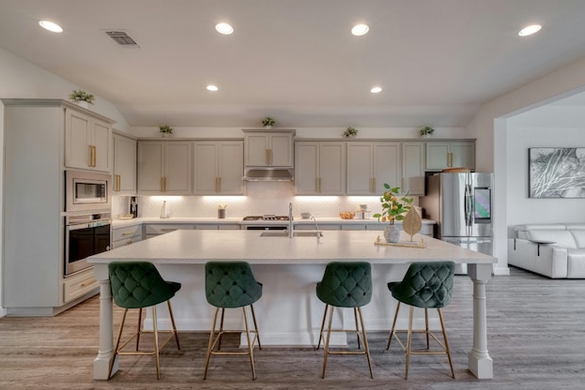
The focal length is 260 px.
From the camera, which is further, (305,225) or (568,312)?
(305,225)

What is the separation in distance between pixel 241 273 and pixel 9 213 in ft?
9.70

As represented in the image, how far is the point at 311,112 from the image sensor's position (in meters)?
4.83

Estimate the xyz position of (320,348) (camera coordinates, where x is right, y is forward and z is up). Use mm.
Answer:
(256, 2337, -1384)

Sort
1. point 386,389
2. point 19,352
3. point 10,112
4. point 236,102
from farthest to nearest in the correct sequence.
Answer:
point 236,102 > point 10,112 > point 19,352 > point 386,389

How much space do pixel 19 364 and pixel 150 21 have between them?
313cm

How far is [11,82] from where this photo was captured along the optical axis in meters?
2.97

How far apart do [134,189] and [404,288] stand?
483 centimetres

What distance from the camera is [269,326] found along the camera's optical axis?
7.83 ft

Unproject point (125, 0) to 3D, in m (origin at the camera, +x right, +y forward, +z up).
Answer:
(-1.36, 2.11, 1.58)

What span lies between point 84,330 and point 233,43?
3330 mm

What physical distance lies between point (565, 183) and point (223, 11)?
6814 millimetres

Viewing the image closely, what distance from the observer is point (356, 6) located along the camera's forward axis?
2.14m

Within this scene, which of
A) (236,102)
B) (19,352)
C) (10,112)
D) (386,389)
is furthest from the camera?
(236,102)

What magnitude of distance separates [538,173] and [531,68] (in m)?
2.86

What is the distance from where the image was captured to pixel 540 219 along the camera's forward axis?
5.13 meters

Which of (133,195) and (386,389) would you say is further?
(133,195)

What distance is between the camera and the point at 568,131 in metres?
5.10

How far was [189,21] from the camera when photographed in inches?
92.8

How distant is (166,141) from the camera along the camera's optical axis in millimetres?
4905

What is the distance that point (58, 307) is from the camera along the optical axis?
2.97 m

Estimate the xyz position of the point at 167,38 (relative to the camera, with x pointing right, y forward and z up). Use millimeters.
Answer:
(-1266, 2631, 1588)

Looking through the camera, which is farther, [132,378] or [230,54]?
[230,54]
